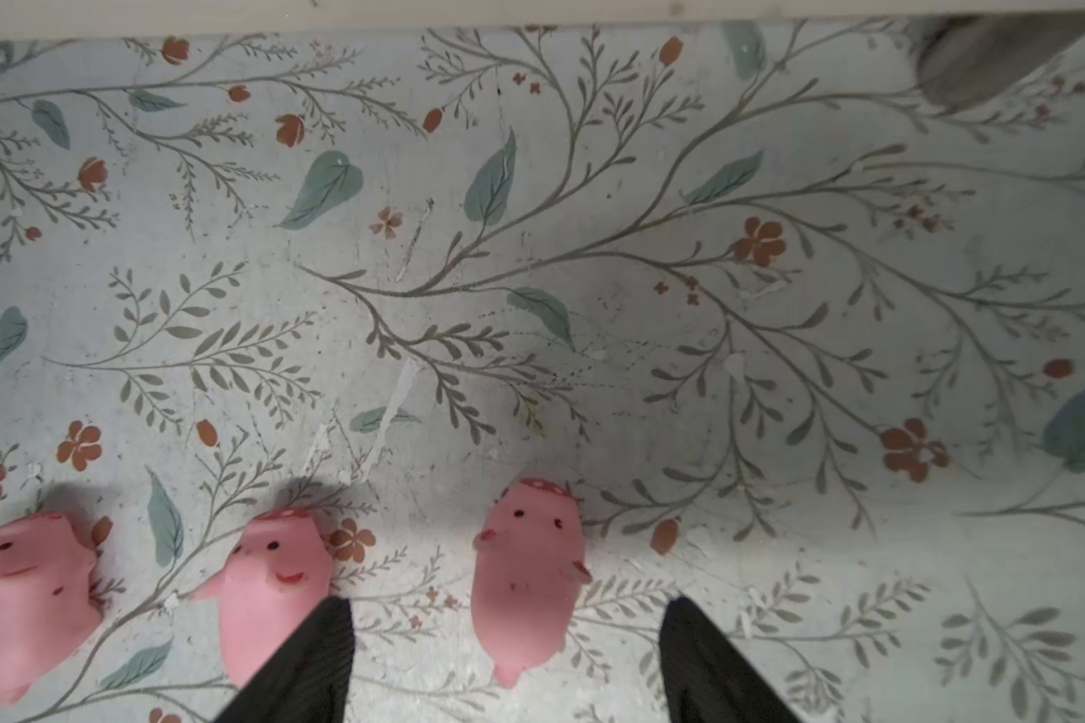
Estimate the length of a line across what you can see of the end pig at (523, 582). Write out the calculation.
Real span ≈ 3.0 cm
Opposite edges: (473, 580), (583, 586)
Apparent span = √((583 - 473)² + (586 - 580)²) = 110 px
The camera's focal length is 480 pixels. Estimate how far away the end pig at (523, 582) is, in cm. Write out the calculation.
Depth = focal length · real span / apparent span = 480 · 3.0 / 110 = 13.1 cm
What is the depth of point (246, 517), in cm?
16.2
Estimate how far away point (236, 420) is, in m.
0.165
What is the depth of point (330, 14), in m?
0.112
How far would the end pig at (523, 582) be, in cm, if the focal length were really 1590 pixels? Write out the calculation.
Depth = focal length · real span / apparent span = 1590 · 3.0 / 110 = 43.4 cm
